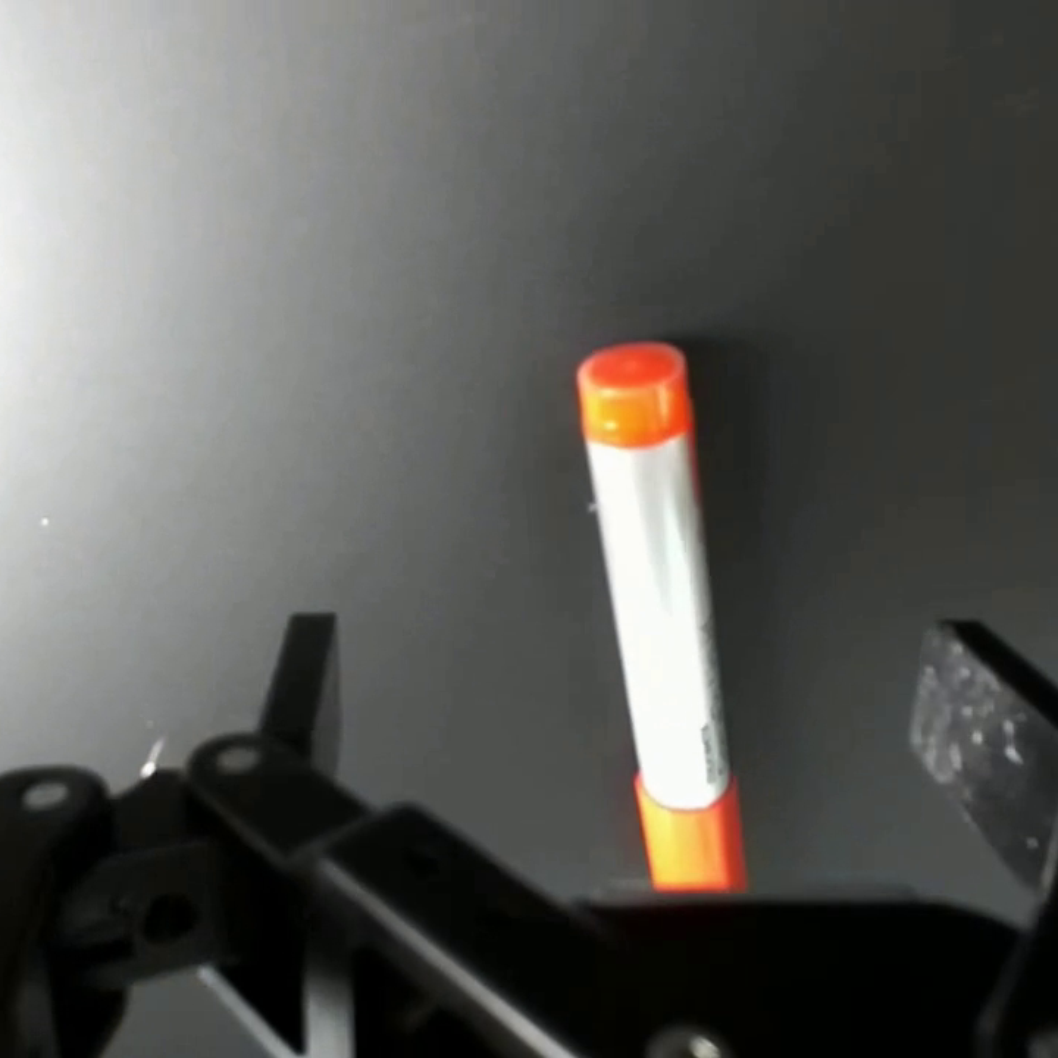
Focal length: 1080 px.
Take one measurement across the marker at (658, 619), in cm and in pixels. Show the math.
Real span ≈ 1.7 cm
Edges: (616, 624), (710, 613)
Apparent span = √((710 - 616)² + (624 - 613)²) = 95 px
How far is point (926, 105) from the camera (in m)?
0.157
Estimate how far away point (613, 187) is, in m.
0.165
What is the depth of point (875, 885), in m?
0.264
